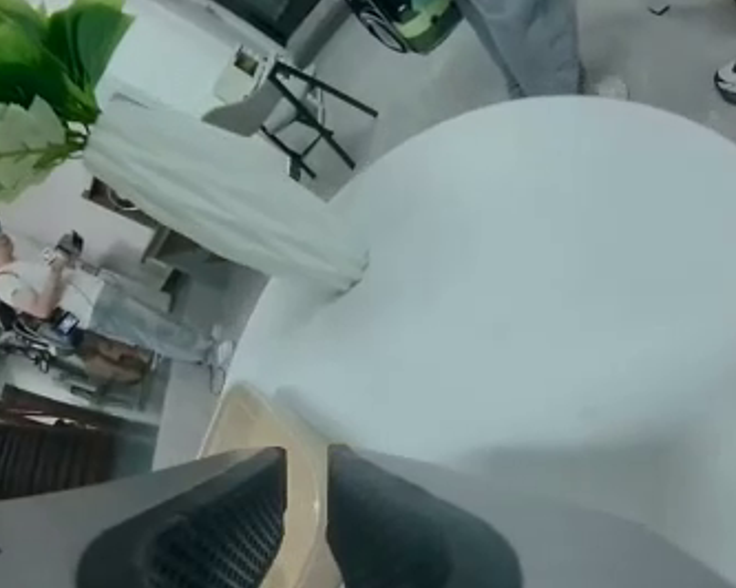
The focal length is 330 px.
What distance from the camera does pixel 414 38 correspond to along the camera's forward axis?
884mm

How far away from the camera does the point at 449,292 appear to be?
0.213 metres

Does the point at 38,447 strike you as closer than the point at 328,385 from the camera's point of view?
No

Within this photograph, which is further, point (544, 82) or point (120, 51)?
point (120, 51)

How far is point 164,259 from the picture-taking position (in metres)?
2.369

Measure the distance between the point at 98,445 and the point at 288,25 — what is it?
576.5 cm

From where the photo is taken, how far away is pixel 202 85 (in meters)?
2.084

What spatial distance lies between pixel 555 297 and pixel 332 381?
16.9 cm

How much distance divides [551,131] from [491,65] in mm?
1517

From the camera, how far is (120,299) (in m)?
1.697

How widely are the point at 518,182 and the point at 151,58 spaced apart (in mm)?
2794

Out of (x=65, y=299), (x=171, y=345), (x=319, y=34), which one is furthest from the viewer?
(x=319, y=34)

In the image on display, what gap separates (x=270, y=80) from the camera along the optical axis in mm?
1410

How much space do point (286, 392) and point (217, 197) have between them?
0.636 ft

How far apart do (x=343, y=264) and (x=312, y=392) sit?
0.111 meters

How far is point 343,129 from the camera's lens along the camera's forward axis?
220.6 cm

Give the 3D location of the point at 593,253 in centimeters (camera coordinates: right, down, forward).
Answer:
(11.3, -1.9, 15.6)

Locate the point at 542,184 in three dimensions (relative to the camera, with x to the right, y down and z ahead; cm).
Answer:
(10.5, -6.3, 18.8)

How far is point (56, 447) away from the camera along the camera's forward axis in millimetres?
2801

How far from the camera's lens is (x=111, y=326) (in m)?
1.660

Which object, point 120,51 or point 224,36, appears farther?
point 224,36

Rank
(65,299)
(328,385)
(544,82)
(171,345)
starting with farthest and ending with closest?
(171,345) → (65,299) → (544,82) → (328,385)

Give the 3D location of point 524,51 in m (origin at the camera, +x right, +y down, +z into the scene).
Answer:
(0.396, -0.565, 0.679)
